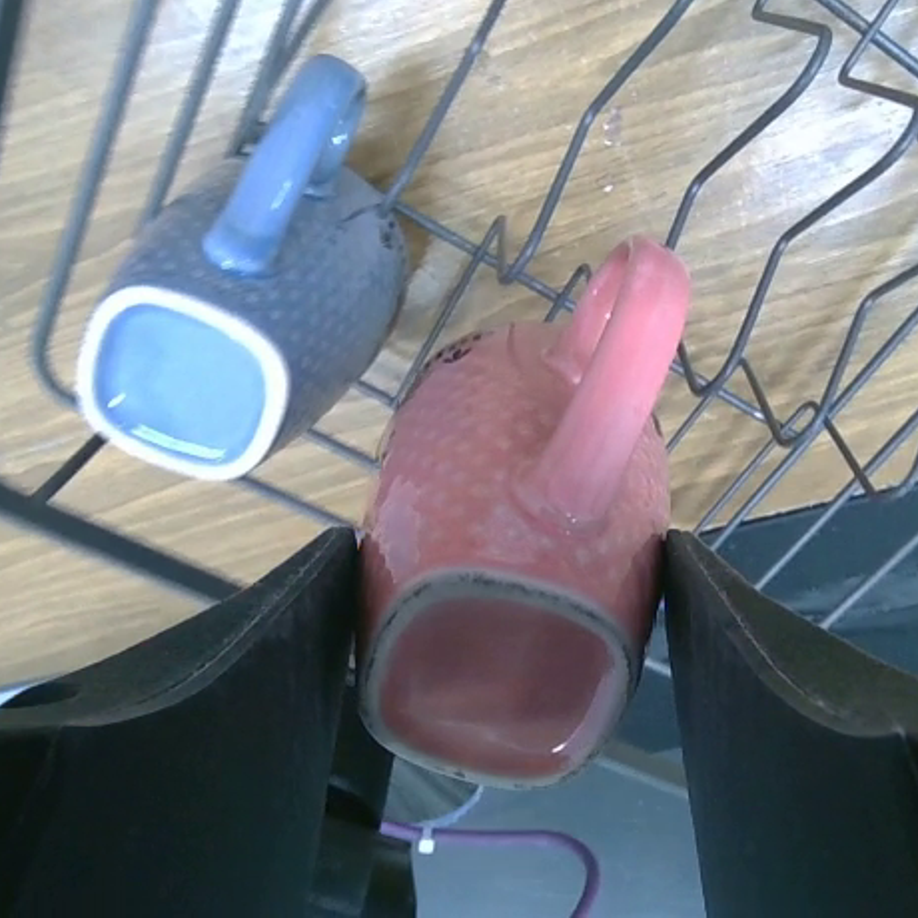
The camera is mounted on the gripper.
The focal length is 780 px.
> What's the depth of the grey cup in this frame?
6.4 inches
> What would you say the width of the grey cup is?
2.3 inches
